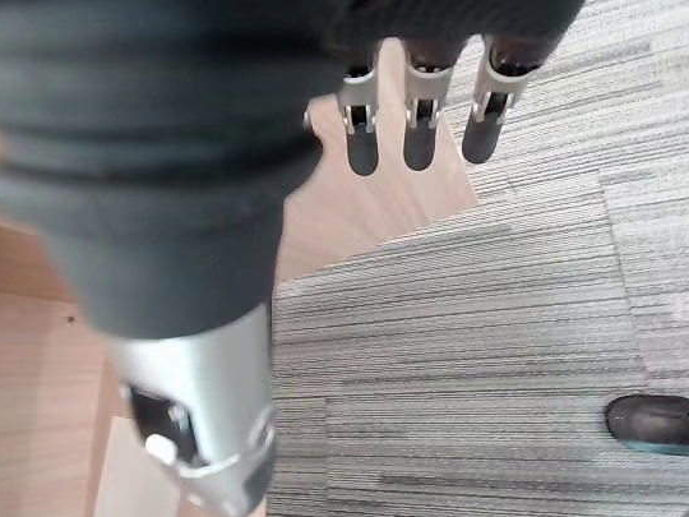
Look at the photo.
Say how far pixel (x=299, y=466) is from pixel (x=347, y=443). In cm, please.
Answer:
9.3 centimeters
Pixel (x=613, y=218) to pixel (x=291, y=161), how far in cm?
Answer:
63.2 centimeters
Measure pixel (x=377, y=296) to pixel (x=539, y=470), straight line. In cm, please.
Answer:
32.8 centimeters
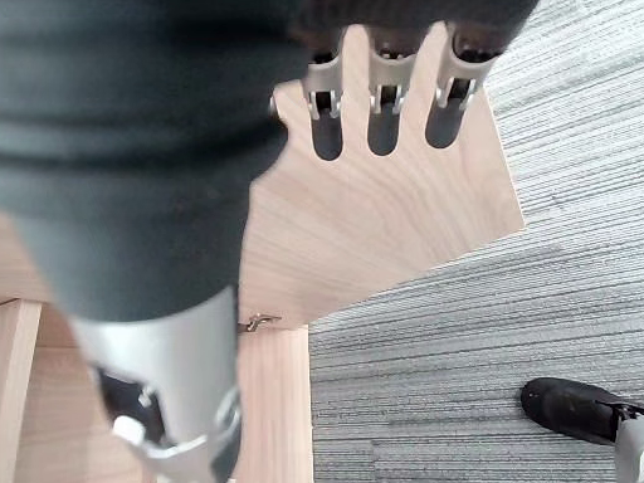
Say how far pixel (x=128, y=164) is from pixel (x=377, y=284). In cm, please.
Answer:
61.8 centimeters
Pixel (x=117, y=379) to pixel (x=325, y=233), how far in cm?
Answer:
31.9 centimeters
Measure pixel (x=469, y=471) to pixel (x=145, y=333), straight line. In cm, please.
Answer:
61.5 centimeters
